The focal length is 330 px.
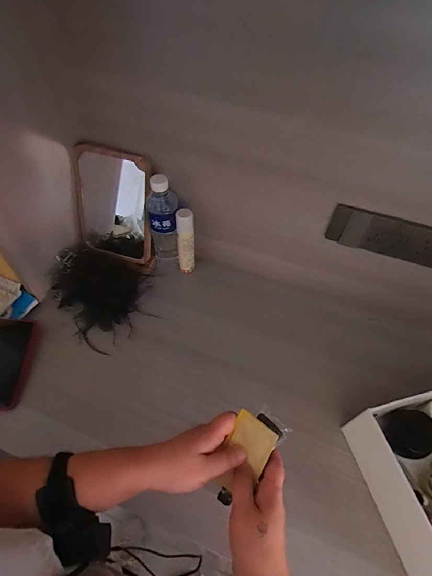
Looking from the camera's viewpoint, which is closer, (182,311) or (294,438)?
(294,438)

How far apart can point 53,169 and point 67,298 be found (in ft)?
0.85

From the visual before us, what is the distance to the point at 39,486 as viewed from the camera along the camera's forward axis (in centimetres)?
33.3

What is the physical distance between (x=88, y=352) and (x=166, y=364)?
0.503 feet

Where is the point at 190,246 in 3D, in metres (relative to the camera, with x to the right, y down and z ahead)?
(-0.053, -0.084, 0.666)

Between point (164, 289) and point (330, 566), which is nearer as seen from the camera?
point (330, 566)

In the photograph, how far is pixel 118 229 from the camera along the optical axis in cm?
117.3

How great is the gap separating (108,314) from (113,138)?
0.38 metres

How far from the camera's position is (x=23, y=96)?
466mm

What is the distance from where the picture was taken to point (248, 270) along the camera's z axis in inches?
27.97

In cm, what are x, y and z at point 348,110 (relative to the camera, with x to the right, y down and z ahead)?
(22.6, -30.5, 55.9)

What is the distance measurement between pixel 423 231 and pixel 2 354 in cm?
112.7

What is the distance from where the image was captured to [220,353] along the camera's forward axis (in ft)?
2.06

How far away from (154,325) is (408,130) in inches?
22.89

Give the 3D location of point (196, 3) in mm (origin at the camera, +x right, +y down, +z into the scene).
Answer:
(-30, -441, 506)

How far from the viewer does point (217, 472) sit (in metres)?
0.36

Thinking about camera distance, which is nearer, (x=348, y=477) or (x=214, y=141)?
(x=348, y=477)

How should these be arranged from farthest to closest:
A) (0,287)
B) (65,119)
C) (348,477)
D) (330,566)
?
(0,287) → (65,119) → (348,477) → (330,566)

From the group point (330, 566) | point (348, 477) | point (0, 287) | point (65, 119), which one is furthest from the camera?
point (0, 287)

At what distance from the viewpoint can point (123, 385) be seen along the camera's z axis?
0.58 meters

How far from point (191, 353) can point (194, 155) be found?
0.37 metres

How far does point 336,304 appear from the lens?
2.280ft

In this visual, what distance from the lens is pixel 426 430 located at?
48.9 centimetres
